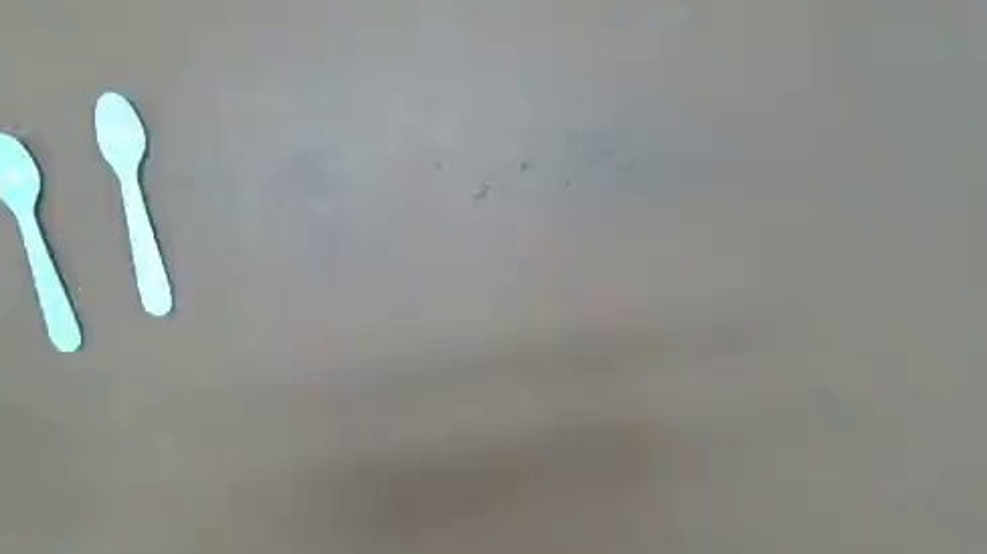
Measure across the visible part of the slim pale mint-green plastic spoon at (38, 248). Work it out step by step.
Physical span ≈ 16.0 cm
Opposite edges: (1, 134), (73, 351)
Span in pixels = √((73 - 1)² + (351 - 134)²) = 229 px
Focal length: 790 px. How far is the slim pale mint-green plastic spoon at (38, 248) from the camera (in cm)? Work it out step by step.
Distance from the camera = focal length · physical span / span in pixels = 790 · 16.0 / 229 = 55.2 cm
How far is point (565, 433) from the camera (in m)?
0.588
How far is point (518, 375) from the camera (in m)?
0.581
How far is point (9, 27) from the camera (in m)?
0.541
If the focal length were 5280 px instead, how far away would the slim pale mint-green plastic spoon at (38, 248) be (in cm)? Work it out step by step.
Distance from the camera = focal length · physical span / span in pixels = 5280 · 16.0 / 229 = 368.9 cm
